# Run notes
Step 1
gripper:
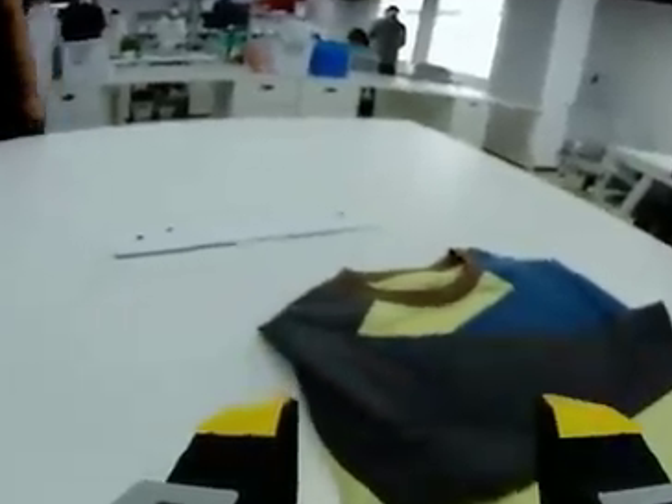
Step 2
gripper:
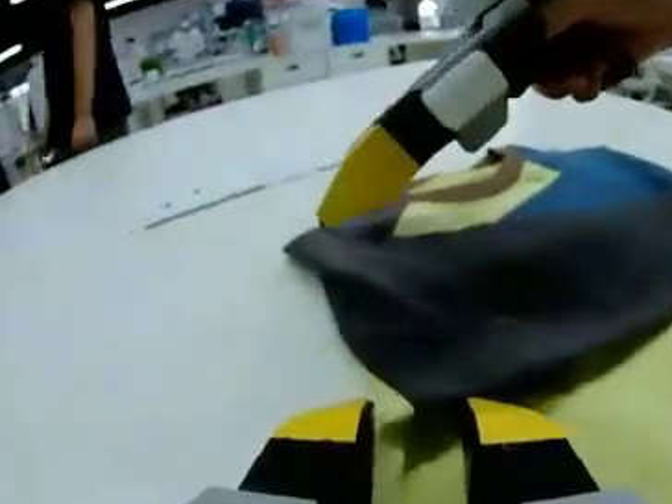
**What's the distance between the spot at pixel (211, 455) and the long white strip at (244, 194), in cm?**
Estimated: 26.7 centimetres.

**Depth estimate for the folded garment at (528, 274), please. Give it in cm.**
The depth is 19.0 centimetres.

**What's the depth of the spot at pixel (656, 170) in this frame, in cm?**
25.0 centimetres.

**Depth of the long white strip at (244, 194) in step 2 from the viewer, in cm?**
Roughly 37.0 centimetres from the viewpoint.

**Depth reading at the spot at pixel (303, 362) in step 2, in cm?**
Looks like 18.1 centimetres.

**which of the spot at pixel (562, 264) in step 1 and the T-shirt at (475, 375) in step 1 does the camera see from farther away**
The spot at pixel (562, 264) in step 1 is further.

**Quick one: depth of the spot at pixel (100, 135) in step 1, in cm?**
Its depth is about 71.9 centimetres.

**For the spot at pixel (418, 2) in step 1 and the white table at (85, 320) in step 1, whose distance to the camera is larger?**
The spot at pixel (418, 2) in step 1, by depth.

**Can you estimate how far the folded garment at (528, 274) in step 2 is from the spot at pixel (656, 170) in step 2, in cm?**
Roughly 20.0 centimetres in a straight line.

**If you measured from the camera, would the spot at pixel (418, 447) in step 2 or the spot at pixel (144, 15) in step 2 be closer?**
The spot at pixel (418, 447) in step 2 sits closer.

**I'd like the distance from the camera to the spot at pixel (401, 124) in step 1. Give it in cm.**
Close to 103.0 centimetres.

